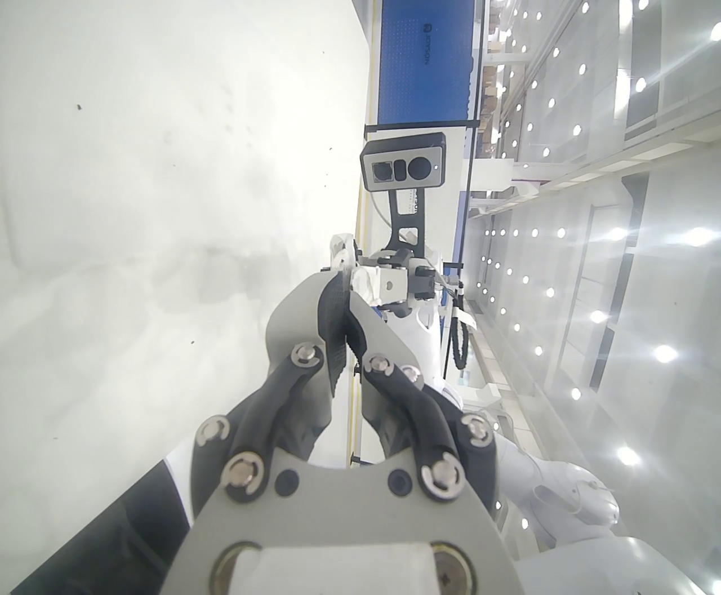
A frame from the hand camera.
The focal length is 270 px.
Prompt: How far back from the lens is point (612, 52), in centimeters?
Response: 325.9

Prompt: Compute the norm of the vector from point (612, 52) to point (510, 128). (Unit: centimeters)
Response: 222.5

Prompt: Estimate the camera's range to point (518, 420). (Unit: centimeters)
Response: 546.6

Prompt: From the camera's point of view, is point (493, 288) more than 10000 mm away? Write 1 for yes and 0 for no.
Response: 0

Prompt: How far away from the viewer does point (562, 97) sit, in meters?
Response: 4.287

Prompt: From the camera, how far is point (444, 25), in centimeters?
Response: 235.4

